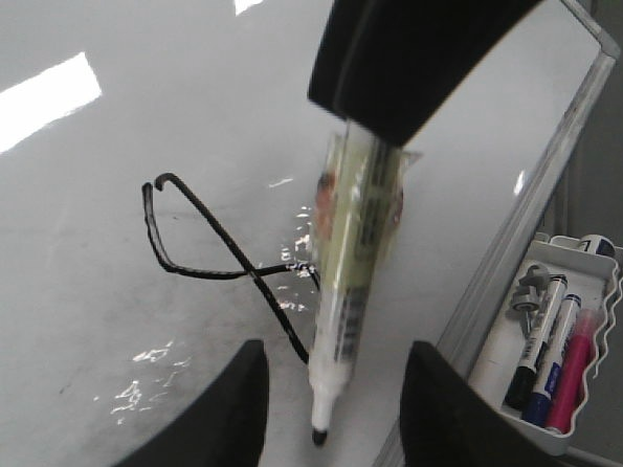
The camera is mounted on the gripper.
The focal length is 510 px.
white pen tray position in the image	(x=601, y=314)
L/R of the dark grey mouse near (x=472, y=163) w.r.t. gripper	Dark grey mouse not visible.
